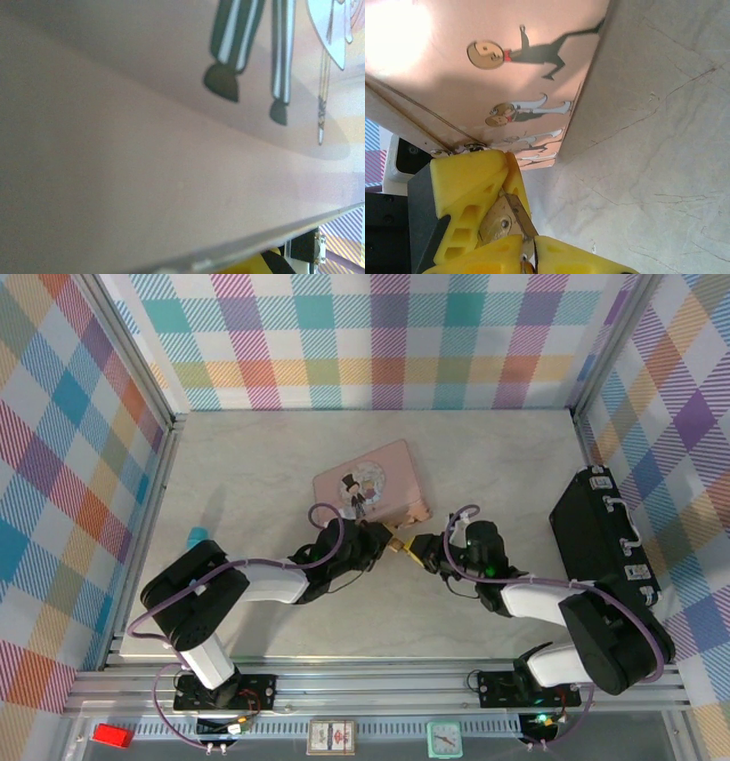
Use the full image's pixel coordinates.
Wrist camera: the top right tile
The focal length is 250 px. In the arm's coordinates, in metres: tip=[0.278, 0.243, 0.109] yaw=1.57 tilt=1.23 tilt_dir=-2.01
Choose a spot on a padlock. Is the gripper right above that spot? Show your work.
Padlock: pixel (504, 221)
Going straight down, the gripper lands at: (702, 216)
Gap right in the picture ≈ -0.022 m
Gap up in the picture ≈ 0.004 m
Picture right, in the arm's axes = (cos(yaw), sin(yaw)) = (cos(1.57), sin(1.57)) = (0.001, 1.000)
Picture up, in the arm's axes = (-sin(yaw), cos(yaw)) = (-1.000, 0.001)
Move = gap right × picture right + gap up × picture up = -0.022 × (0.001, 1.000) + 0.004 × (-1.000, 0.001) = (-0.004, -0.022) m
Goal = tip + move = (0.278, 0.243) + (-0.004, -0.022) = (0.274, 0.221) m
Length of the move = √((-0.004)² + (-0.022)²) = 0.022 m
Lined up (within 0.02 m)? 0.022 ≥ 0.02, so no
